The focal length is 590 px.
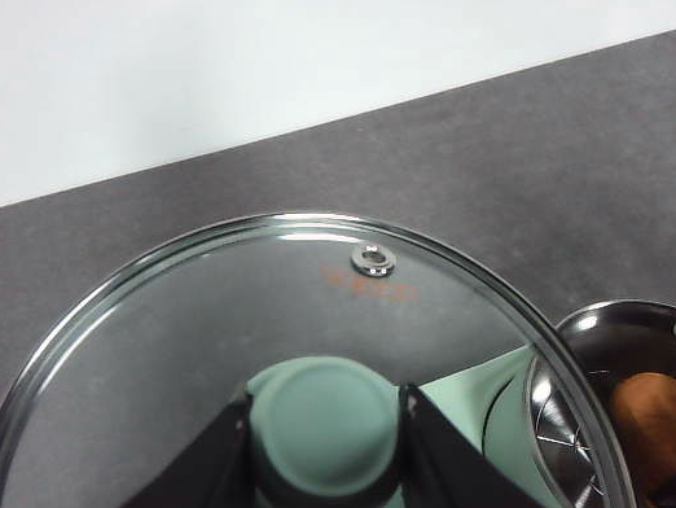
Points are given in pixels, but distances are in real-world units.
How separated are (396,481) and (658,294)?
0.506m

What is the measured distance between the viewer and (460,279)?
0.178 metres

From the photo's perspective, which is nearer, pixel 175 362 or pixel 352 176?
pixel 175 362

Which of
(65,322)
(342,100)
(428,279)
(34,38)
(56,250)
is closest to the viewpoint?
(65,322)

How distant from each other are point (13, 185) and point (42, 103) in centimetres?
9.7

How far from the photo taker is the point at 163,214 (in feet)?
1.818

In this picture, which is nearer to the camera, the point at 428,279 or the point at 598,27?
the point at 428,279

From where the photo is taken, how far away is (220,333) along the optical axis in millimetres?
167

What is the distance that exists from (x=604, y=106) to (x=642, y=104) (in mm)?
46

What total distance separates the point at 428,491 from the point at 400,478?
0.48 inches

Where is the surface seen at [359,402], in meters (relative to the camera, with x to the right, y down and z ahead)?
(0.004, 0.027, 0.107)

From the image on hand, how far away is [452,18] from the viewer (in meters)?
0.591

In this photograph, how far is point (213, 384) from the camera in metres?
0.165

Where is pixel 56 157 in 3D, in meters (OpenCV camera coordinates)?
(-0.252, -0.086, 0.526)

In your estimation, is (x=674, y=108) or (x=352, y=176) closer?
(x=352, y=176)

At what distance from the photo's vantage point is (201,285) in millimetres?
166

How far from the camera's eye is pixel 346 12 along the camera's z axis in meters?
0.533

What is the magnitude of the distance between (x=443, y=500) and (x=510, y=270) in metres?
0.472

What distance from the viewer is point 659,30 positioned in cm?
74.4

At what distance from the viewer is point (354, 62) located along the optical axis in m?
0.582

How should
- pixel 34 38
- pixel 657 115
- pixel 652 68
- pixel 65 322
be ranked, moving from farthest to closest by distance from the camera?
pixel 652 68 → pixel 657 115 → pixel 34 38 → pixel 65 322

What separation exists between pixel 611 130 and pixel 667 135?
2.35 inches

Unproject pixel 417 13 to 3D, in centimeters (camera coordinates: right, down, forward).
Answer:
(7.5, -22.8, 56.8)
